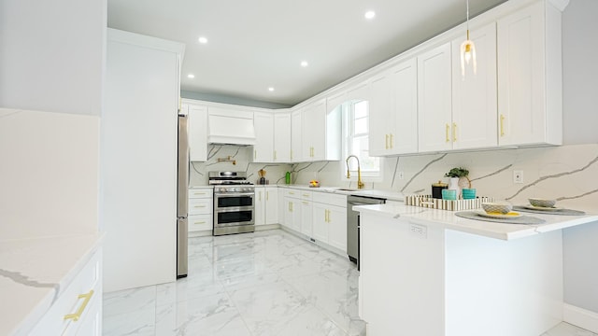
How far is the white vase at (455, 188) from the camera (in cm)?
263.3
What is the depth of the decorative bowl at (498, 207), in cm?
158.9
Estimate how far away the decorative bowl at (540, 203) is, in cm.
190.3
